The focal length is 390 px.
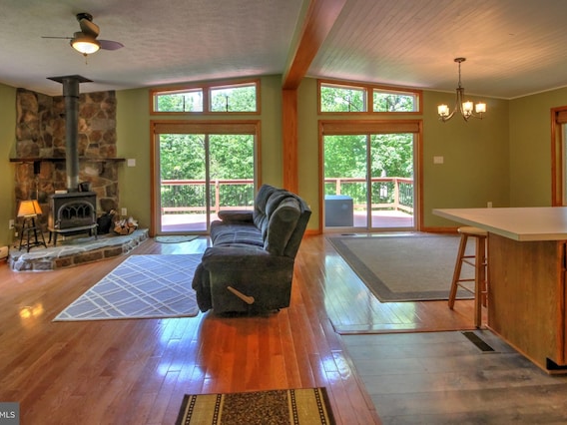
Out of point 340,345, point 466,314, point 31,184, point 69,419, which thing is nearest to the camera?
point 69,419

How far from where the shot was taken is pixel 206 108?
22.0ft

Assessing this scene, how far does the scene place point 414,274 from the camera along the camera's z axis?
14.0 feet

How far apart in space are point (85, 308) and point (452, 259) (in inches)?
164

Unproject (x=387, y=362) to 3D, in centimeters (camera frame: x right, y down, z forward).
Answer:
(62, 90, 235)

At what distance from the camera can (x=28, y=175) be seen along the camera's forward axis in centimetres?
556

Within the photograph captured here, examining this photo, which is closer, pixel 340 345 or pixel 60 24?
pixel 340 345

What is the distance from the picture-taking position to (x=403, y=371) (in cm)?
225

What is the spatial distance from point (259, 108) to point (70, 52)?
3.21 meters

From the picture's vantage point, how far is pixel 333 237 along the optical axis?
6.61 metres

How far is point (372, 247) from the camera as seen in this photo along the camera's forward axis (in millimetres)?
5734

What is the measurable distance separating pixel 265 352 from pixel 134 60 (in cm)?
412

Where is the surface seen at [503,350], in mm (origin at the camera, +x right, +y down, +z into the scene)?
(1384, 871, 2513)

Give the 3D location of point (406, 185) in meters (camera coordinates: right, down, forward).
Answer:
(2.29, -0.51, 7.37)

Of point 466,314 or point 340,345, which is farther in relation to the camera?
point 466,314

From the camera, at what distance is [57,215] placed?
5074 mm

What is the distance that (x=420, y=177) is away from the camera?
23.7ft

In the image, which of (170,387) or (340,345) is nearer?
(170,387)

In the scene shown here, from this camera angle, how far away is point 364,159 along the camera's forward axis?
720 centimetres

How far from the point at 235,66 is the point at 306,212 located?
12.1 ft

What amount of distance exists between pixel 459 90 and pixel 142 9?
12.9 ft

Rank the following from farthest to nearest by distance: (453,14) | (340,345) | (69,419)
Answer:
(453,14)
(340,345)
(69,419)

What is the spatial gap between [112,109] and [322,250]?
165 inches
